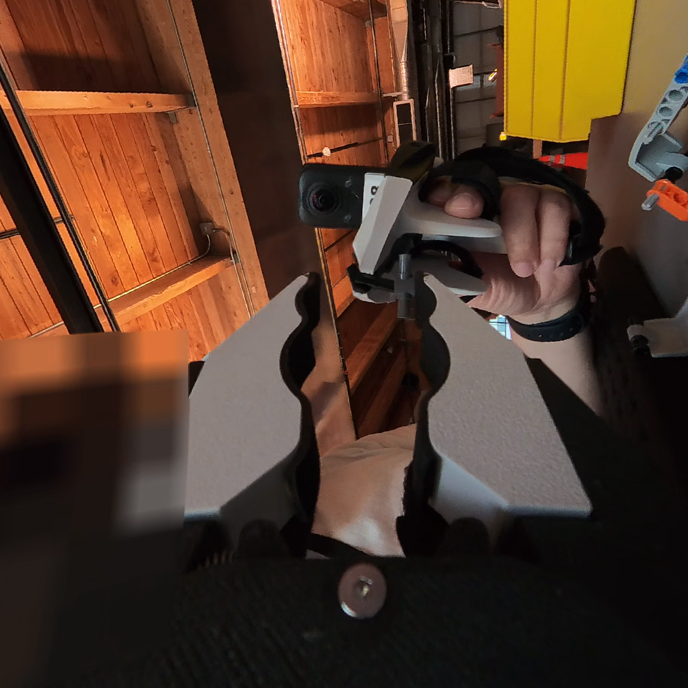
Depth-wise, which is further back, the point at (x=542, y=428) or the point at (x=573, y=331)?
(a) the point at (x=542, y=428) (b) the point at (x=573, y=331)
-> (b)
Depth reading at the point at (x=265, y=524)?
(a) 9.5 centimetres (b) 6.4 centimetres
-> (b)
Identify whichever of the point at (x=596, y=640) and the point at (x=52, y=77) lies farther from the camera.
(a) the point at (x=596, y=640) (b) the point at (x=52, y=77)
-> (b)
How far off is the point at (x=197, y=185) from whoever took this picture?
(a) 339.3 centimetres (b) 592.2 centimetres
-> (a)
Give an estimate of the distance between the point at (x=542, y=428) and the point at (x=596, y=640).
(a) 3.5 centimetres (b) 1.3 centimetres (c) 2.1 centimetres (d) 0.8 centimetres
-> (a)
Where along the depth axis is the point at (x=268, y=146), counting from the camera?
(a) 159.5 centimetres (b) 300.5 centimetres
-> (b)
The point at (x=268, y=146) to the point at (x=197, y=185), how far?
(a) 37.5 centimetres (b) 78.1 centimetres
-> (b)
